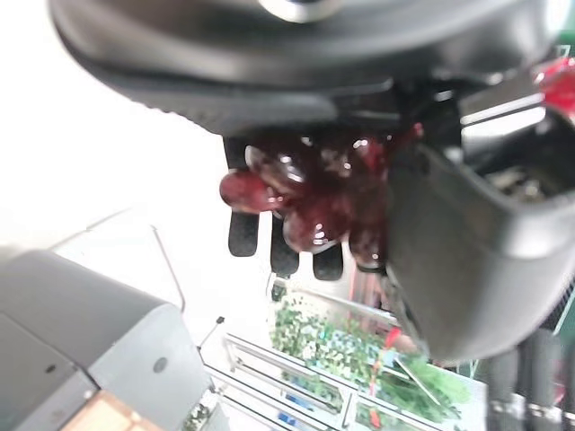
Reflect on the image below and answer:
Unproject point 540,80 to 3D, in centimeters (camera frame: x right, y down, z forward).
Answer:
(7.3, -4.4, 8.3)

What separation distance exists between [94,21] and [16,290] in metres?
0.61

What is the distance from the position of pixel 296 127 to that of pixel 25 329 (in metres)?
0.52

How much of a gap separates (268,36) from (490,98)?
0.04 metres

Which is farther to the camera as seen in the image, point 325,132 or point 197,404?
point 197,404

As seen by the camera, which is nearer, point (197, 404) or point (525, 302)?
point (525, 302)

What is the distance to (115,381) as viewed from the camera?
1.201ft

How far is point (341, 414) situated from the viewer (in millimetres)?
992

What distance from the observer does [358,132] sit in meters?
0.07

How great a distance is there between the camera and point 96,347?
0.35 meters

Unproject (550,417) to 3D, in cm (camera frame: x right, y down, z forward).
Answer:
(18.3, 14.2, 19.9)

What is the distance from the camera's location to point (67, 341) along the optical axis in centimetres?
36.2

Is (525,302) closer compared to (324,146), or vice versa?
(525,302)

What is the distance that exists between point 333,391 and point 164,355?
2.723ft

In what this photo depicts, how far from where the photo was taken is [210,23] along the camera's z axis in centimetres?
4.2

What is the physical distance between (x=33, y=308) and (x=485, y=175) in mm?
588

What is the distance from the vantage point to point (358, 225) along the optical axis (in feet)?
0.28

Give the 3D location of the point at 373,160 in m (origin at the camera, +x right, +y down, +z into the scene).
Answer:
(0.020, -0.018, 0.075)

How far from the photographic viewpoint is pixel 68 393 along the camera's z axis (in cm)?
31.7

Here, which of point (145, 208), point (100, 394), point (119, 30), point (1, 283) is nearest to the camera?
point (119, 30)

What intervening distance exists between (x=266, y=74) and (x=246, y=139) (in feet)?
0.14

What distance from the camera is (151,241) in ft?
2.61

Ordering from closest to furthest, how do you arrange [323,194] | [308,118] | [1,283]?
1. [308,118]
2. [323,194]
3. [1,283]
